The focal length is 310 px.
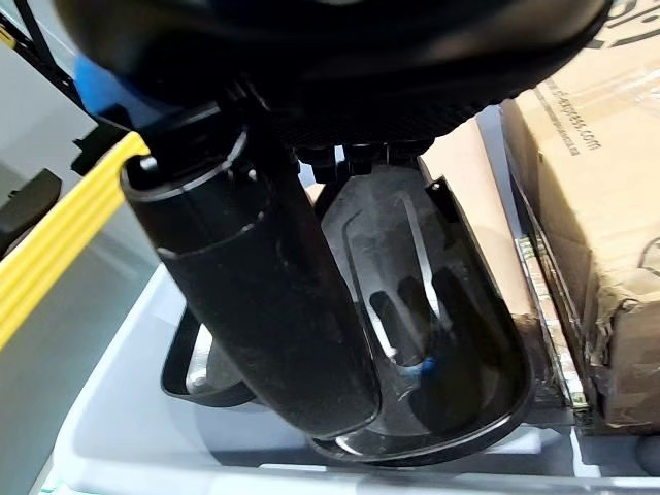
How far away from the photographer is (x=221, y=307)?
6.0 centimetres

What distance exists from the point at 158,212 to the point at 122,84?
0.068ft

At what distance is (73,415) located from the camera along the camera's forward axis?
250 millimetres

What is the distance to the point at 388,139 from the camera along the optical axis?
0.223 ft

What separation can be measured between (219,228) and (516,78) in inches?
2.12

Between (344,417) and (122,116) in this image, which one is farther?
(344,417)

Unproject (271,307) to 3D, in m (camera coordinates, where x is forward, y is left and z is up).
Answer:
(0.062, 0.011, -0.010)

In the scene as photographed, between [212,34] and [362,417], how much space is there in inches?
3.55

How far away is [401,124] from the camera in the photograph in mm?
62

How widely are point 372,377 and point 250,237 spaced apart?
0.175 feet

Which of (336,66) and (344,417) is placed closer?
(336,66)

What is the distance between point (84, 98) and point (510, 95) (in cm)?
7.0

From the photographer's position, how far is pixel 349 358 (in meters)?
0.074

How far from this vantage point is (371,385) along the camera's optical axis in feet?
0.273

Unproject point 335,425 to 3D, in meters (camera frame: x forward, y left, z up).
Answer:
(0.083, -0.002, -0.046)

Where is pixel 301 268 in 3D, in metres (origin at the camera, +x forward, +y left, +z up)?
(0.062, 0.005, -0.002)

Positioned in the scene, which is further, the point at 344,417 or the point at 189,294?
the point at 344,417

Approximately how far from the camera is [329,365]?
0.073m

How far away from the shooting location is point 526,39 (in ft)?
0.140

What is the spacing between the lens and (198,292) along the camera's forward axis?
5.8cm
